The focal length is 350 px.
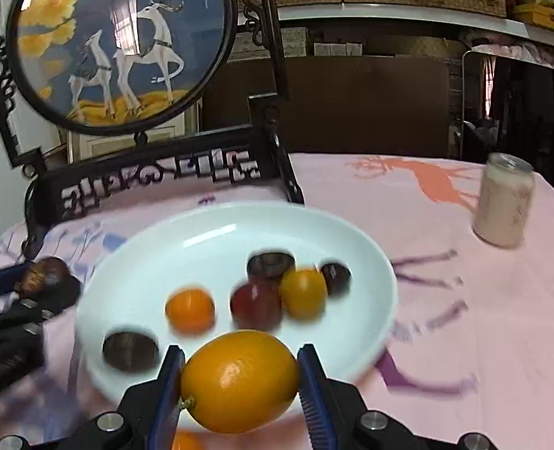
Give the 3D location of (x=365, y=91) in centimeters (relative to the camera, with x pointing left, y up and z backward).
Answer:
(-28.3, 42.3, -103.4)

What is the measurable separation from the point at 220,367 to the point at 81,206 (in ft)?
1.503

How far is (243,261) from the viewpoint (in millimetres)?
339

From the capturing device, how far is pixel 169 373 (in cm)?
9.2

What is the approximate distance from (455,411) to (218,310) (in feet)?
0.657

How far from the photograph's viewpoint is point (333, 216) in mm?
342

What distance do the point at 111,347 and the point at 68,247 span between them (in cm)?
25.3

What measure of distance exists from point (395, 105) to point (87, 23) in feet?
2.991

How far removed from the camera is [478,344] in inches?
8.90

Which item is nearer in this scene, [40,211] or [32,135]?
[40,211]

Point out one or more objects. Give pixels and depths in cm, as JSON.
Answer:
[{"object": "oval orange fruit", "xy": [240, 380], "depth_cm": 9.5}, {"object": "pink tablecloth", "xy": [506, 379], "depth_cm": 19.4}, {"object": "can", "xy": [505, 202], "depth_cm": 31.2}]

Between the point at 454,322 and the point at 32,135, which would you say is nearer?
the point at 454,322

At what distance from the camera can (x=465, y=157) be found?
38.42 inches

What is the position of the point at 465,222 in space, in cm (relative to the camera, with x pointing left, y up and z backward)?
(-23.0, 0.9, -38.5)

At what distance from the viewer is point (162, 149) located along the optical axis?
45.0 centimetres

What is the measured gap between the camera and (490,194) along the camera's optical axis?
325 mm

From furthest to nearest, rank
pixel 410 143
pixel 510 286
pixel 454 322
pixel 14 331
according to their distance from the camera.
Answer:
pixel 410 143
pixel 510 286
pixel 454 322
pixel 14 331

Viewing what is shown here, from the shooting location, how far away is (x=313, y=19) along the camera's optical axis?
39.96 inches
